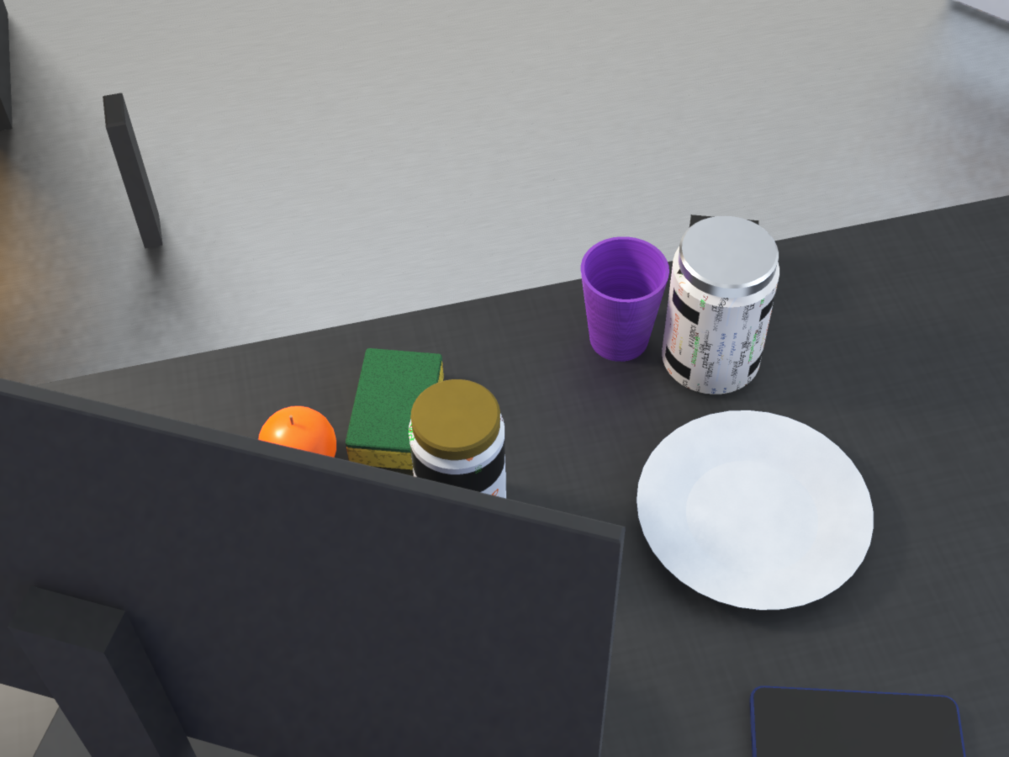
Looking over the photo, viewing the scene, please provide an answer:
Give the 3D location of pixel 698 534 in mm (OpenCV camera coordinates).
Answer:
(150, 121, 1059)

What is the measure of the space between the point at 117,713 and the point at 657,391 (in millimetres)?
544

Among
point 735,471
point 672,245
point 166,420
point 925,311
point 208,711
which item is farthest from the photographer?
point 672,245

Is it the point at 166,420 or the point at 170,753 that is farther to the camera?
the point at 170,753

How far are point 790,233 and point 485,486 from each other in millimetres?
1554

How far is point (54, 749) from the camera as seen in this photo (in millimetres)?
952

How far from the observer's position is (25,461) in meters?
0.616

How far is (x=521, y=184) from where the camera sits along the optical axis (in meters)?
2.507

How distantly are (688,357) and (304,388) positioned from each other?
1.057ft

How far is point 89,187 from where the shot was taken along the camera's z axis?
2.519 meters

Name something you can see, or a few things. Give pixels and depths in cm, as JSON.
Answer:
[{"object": "jar", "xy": [459, 437], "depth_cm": 96.1}, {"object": "plate", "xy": [755, 510], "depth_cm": 107.1}]

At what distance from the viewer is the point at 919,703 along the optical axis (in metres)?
0.967

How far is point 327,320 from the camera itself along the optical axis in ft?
7.595

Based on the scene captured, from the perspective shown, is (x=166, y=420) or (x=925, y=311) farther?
(x=925, y=311)

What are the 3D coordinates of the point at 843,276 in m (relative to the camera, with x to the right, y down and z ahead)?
(0.304, -0.092, 1.225)

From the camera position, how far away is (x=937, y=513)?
3.517 feet

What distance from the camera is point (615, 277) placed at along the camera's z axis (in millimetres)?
1162

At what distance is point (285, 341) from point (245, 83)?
1631mm
